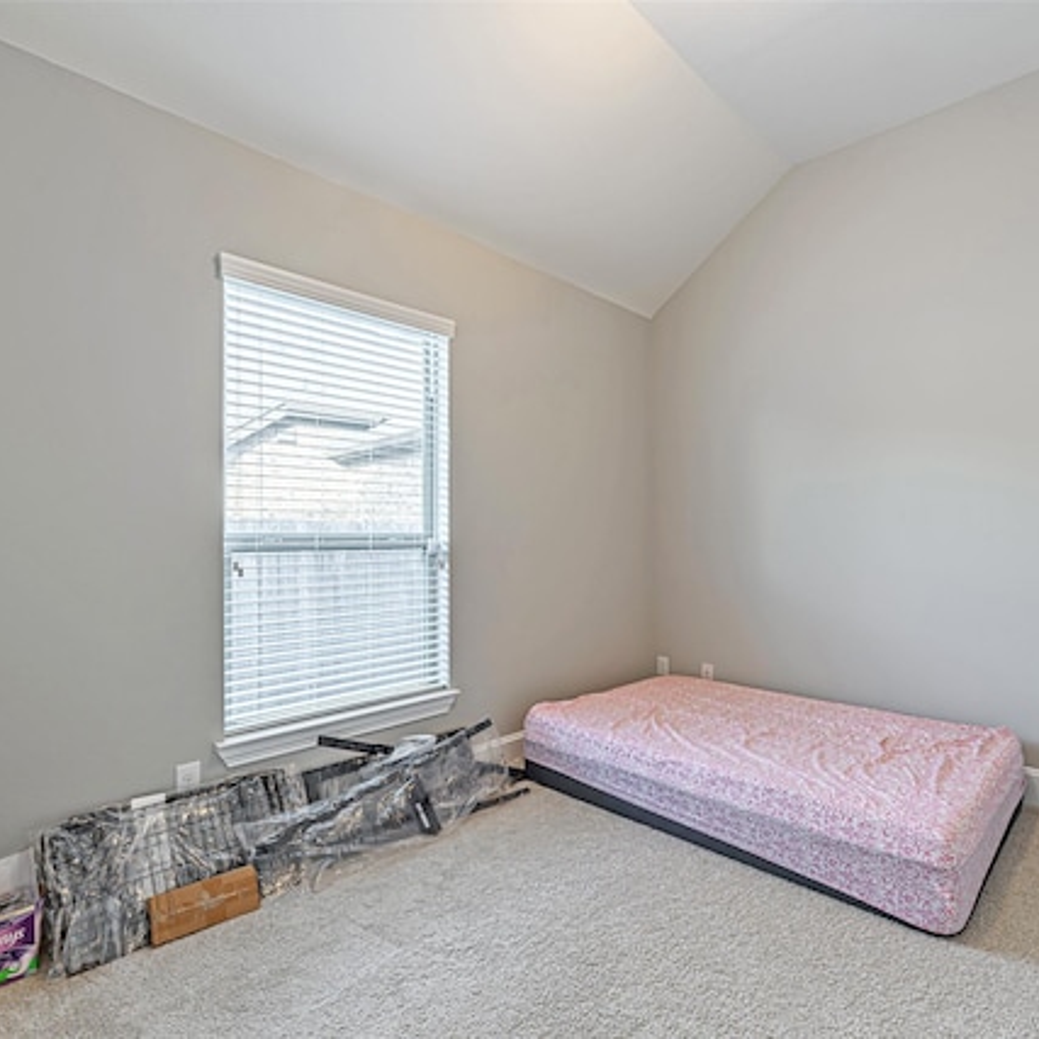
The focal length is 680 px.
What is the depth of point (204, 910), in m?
2.061
